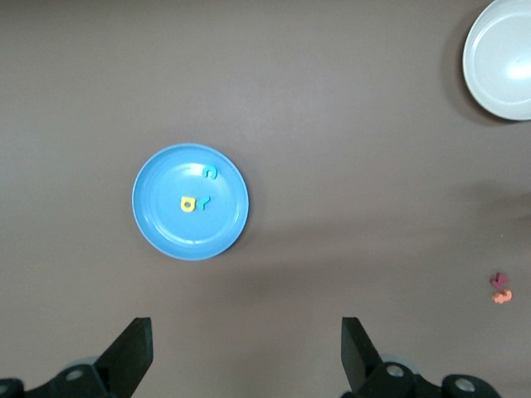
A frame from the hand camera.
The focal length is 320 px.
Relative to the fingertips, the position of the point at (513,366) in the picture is lower.
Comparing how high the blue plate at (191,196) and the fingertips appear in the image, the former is higher.
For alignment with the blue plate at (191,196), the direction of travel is left.
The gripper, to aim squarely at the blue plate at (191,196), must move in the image up.
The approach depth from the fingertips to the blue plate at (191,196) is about 39.7 cm.
